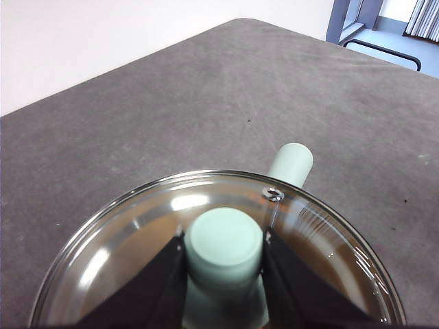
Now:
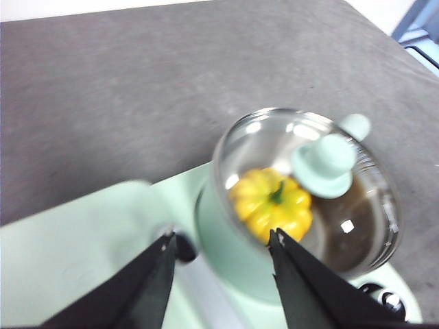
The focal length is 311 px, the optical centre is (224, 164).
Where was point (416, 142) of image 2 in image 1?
[387, 138]
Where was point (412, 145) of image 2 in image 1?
[384, 144]
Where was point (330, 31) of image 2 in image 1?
[253, 55]
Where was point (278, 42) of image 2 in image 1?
[200, 86]
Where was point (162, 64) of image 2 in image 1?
[66, 157]
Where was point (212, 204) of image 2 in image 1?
out of view
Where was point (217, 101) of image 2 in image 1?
[139, 177]
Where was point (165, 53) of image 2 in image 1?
[68, 142]
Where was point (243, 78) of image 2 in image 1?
[167, 138]
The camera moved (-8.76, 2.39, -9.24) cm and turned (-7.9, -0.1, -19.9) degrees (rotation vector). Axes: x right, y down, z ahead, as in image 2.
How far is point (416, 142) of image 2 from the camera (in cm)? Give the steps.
Same point in image 1: (387, 138)
Lens distortion: small
With the camera's turn undone = (387, 138) rotated by (7.9, 0.1, 19.9) degrees = (396, 153)
Parallax in x = 396 − 416 = -20 px
Pixels from centre = 396 − 224 = 172 px
Depth = (focal length × move right − pixels from centre × move ahead) ÷ parallax = (311 × (-8.76) − 172 × (-9.24)) ÷ (-20) = (-2724.36 − (-1589.28)) ÷ (-20) = -1135.08 ÷ (-20) = 56.8 cm
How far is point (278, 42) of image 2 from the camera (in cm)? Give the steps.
Same point in image 1: (200, 86)
Lens distortion: small
With the camera's turn undone = (200, 86) rotated by (7.9, 0.1, 19.9) degrees = (236, 36)
Parallax in x = 236 − 278 = -42 px
Pixels from centre = 236 − 224 = 12 px
Depth = (focal length × move right − pixels from centre × move ahead) ÷ parallax = (311 × (-8.76) − 12 × (-9.24)) ÷ (-42) = (-2724.36 − (-110.88)) ÷ (-42) = -2613.48 ÷ (-42) = 62.2 cm
